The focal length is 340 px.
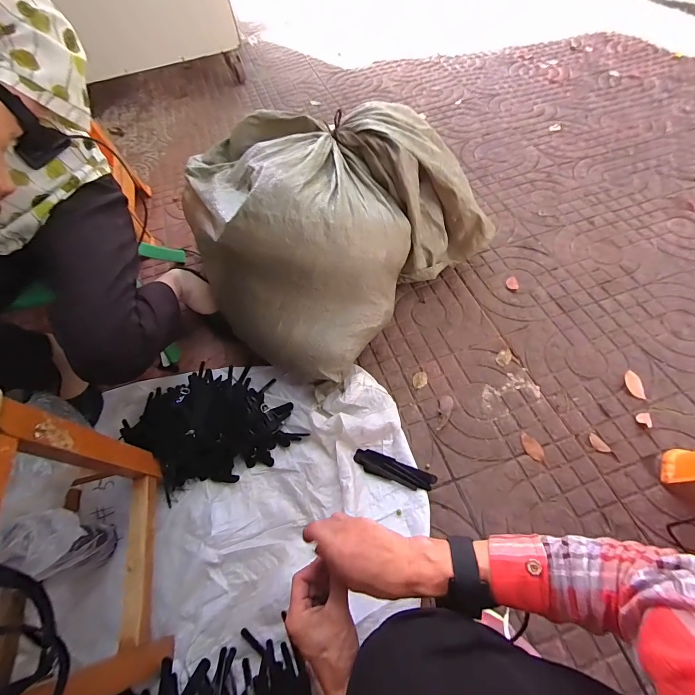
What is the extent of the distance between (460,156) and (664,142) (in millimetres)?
656

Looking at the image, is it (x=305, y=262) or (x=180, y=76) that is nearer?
(x=305, y=262)

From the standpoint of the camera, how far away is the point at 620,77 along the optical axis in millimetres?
1380

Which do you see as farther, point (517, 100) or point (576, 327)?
point (517, 100)

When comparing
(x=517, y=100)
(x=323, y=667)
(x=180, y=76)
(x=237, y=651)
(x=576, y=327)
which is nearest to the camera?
(x=323, y=667)

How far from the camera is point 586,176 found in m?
1.05

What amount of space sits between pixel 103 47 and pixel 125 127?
0.32 meters

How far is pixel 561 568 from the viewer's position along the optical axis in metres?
0.30

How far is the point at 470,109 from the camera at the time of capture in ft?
4.27

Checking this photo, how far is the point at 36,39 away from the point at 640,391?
1.20 m

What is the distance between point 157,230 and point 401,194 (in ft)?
2.75

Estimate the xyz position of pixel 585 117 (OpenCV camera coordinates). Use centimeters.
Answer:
(86.4, -83.2, 123.4)

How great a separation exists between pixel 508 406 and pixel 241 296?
58.6 cm

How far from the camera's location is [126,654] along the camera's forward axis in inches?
17.91

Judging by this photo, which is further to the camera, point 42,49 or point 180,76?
point 180,76

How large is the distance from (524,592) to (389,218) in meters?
0.60

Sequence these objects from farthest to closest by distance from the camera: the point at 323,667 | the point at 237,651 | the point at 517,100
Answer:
1. the point at 517,100
2. the point at 237,651
3. the point at 323,667

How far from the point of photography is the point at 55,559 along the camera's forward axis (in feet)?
1.58

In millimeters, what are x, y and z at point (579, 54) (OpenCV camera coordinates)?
(1036, -1307, 1519)

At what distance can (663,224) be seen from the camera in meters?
0.91

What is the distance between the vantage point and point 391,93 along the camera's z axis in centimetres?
141.2

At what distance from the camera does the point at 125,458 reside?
1.824 ft

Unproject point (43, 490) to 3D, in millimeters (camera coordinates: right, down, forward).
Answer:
(-471, 221, 528)
